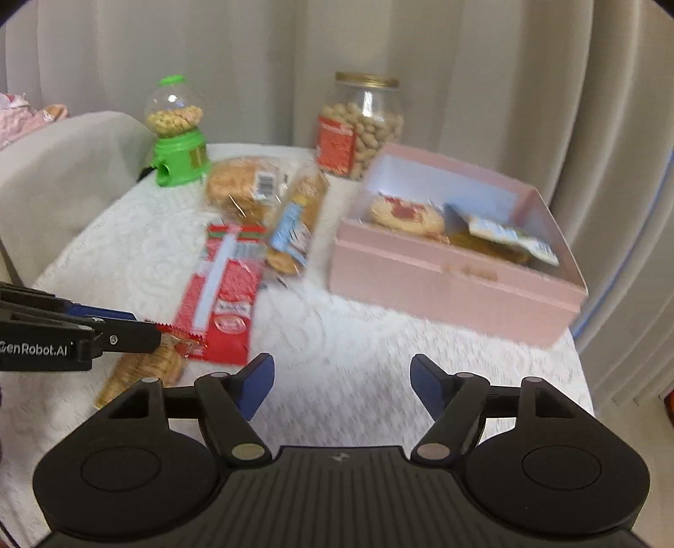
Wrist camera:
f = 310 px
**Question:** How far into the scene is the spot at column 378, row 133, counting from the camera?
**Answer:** 14.4 in

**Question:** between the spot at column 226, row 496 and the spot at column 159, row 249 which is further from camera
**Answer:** the spot at column 159, row 249

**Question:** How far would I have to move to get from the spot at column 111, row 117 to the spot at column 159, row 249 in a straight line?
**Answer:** 9.2 in

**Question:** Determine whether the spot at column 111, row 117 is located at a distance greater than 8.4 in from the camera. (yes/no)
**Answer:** yes

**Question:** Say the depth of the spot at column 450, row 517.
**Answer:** 1.5 in

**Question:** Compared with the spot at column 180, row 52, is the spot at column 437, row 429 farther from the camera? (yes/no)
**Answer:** no

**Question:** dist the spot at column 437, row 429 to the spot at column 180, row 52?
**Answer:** 23.5 in

